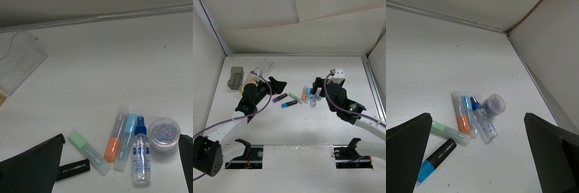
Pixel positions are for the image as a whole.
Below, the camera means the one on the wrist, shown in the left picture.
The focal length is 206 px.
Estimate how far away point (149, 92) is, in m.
0.46
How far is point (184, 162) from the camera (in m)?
0.14
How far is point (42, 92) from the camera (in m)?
0.52
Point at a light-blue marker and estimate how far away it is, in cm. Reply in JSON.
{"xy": [126, 135], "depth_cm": 41.3}
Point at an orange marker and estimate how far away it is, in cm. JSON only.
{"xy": [114, 136], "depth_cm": 41.8}
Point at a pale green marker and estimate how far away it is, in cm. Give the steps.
Pixel: (88, 152)
Edges: (70, 133), (108, 171)
Size in pixels = √((108 − 70)² + (171 − 133)²) = 54 px
True size ≈ 11.4 cm
Depth = focal length × true size ÷ size in pixels = 206 × 11.4 ÷ 54 = 43.5 cm
